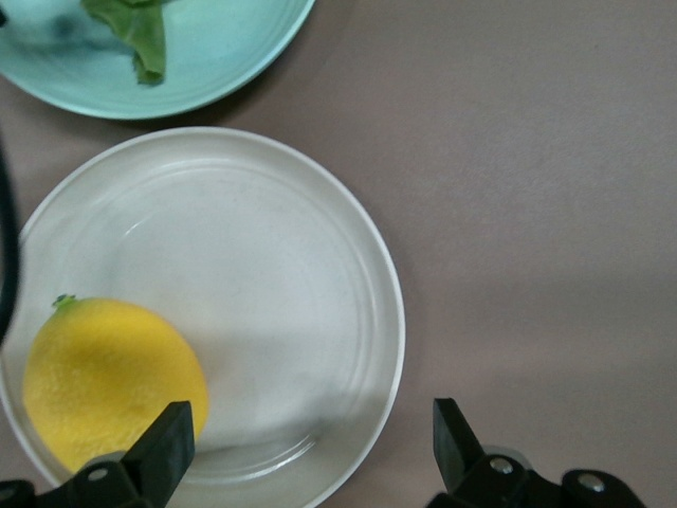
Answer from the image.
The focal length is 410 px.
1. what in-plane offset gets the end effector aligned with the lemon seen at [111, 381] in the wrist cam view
Left: 78 millimeters, then up: 12 millimeters.
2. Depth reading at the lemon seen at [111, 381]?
157 millimeters.
